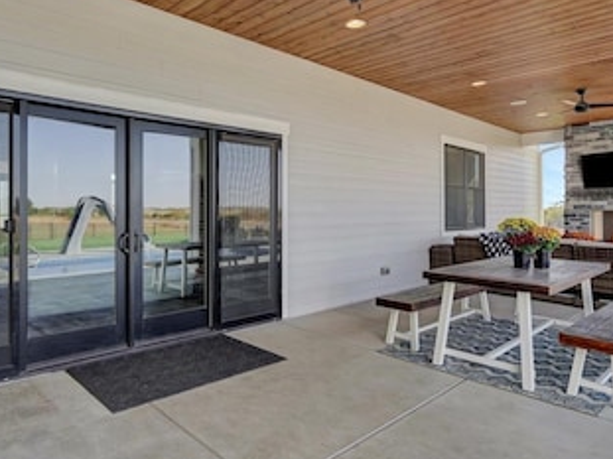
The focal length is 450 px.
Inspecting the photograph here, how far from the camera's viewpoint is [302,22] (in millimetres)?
4408

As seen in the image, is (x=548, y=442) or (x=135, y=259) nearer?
(x=548, y=442)

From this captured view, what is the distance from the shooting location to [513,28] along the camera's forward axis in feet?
15.6

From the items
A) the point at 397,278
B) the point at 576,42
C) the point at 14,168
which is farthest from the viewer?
the point at 397,278

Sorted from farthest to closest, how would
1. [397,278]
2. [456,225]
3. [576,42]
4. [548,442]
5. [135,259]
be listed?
1. [456,225]
2. [397,278]
3. [576,42]
4. [135,259]
5. [548,442]

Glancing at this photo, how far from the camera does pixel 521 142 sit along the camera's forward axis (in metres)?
10.9

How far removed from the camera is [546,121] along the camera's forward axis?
381 inches

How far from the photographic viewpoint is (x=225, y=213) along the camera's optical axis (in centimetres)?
464

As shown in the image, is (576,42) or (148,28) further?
(576,42)

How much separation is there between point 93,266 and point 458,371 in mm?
3127

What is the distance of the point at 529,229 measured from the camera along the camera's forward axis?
4355mm

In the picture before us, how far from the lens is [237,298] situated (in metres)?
4.81

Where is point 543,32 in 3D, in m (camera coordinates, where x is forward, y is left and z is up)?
(4.89, -2.40, 2.06)

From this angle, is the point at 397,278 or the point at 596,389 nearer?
the point at 596,389

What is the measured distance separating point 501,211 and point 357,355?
736 centimetres

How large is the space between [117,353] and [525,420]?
3091 mm

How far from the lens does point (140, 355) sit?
3814 mm

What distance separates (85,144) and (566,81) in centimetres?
656

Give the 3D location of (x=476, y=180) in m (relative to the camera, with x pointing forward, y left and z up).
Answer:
(9.39, -3.28, 1.01)

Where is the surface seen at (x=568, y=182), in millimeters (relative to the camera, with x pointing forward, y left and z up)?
(10310, -5496, 1051)

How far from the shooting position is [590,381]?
3477 millimetres

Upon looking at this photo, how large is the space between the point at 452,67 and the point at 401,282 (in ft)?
10.4

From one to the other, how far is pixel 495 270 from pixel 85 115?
12.7 ft
